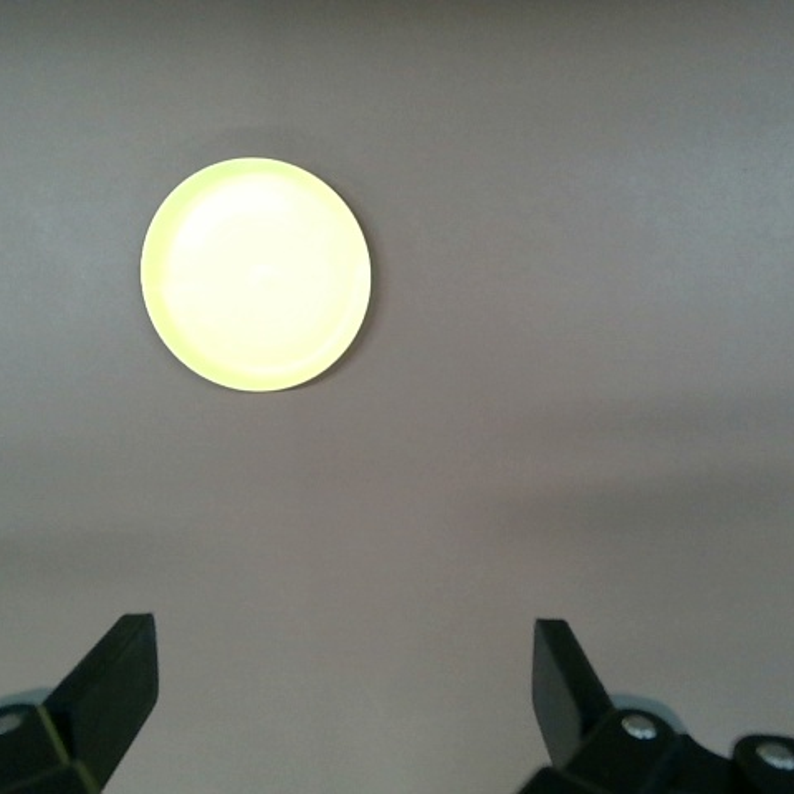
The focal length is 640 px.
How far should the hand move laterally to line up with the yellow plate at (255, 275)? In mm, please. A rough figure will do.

101 left

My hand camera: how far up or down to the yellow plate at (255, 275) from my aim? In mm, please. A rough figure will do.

119 up

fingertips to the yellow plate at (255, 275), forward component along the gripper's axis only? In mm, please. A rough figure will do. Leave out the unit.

385

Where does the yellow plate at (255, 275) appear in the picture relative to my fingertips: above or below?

above

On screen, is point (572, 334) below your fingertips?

no

